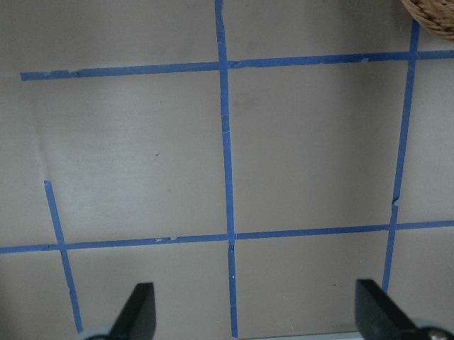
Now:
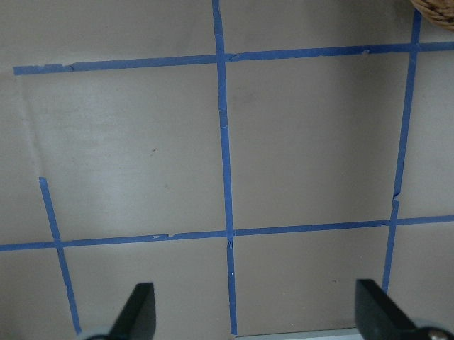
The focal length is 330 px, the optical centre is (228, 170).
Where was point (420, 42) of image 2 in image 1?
[418, 50]
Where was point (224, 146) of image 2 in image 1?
[226, 151]
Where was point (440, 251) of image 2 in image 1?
[439, 256]
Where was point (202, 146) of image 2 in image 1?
[204, 151]
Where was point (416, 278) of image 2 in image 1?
[415, 282]
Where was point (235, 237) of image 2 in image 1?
[236, 241]
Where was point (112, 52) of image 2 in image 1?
[117, 58]
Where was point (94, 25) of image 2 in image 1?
[100, 32]
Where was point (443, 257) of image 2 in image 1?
[441, 262]
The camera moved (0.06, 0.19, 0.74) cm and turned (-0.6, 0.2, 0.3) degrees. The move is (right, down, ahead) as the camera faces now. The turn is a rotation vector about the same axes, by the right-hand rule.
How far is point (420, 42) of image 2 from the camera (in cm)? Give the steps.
Match in image 1: (418, 50)
Lens distortion: small
Corrected for the turn = (418, 50) rotated by (0.6, -0.2, -0.3) degrees = (417, 45)
Parallax in x = 417 - 420 = -3 px, too small to triangulate
Depth by eye ≈ 39.9 cm
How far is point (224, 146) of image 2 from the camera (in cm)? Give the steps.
Match in image 1: (226, 151)
Lens distortion: small
Corrected for the turn = (226, 151) rotated by (0.6, -0.2, -0.3) degrees = (225, 148)
Parallax in y = 148 - 146 = 2 px, too small to triangulate
Depth by eye ≈ 43.4 cm
